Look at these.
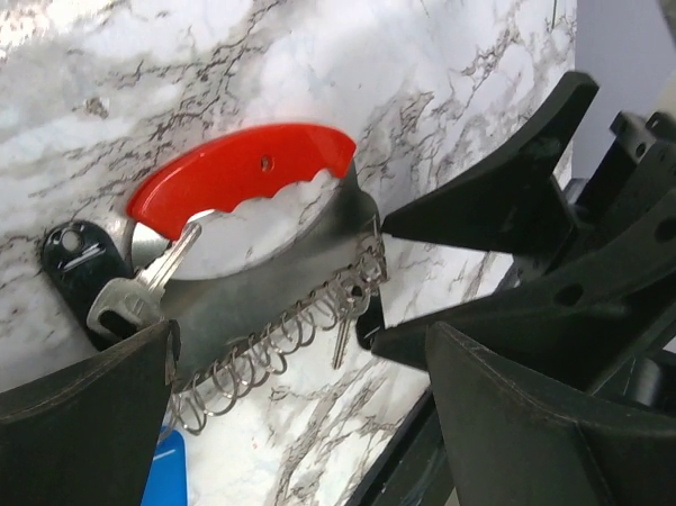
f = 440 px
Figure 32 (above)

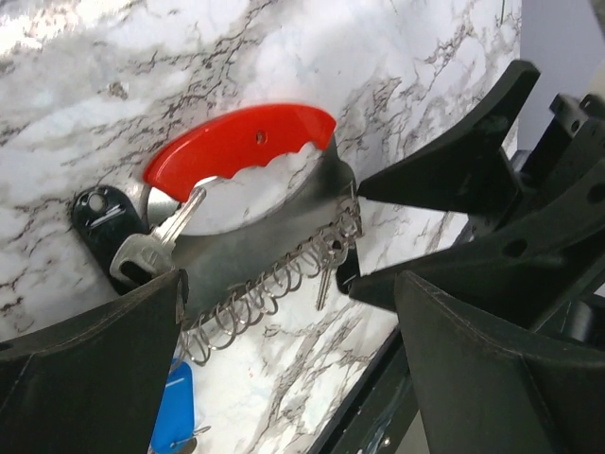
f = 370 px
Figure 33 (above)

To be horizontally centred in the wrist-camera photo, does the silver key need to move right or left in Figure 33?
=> right
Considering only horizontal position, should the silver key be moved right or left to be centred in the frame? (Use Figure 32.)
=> right
